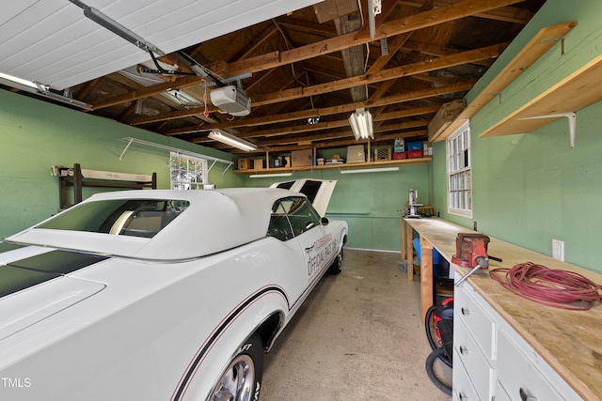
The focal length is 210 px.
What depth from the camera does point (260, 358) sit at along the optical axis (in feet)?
4.53

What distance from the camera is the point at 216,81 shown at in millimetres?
2254

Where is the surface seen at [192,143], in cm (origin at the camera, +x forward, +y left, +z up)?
(491, 254, 134)

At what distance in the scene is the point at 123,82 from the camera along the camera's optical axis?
115 inches

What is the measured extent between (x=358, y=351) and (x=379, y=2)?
8.91ft

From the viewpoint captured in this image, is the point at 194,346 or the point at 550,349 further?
the point at 194,346

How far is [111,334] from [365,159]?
5.22 m

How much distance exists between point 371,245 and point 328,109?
12.2 feet

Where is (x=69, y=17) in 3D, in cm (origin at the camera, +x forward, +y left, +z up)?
(128, 141, 112)

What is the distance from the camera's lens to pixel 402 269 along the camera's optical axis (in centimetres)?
405

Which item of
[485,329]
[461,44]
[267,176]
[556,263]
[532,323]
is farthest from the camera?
[267,176]

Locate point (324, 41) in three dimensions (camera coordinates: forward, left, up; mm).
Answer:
(1958, -224, 1484)

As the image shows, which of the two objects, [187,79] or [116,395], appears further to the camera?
[187,79]

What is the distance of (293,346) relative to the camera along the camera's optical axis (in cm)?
204

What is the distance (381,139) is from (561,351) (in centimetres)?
479

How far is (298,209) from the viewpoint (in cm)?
296

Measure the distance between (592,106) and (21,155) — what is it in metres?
5.04

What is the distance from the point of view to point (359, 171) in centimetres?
505

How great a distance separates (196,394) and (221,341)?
0.64 feet

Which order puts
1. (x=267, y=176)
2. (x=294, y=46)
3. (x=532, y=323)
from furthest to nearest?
(x=267, y=176) → (x=294, y=46) → (x=532, y=323)

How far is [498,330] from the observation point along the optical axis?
3.09ft

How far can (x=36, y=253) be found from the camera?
1.18 m
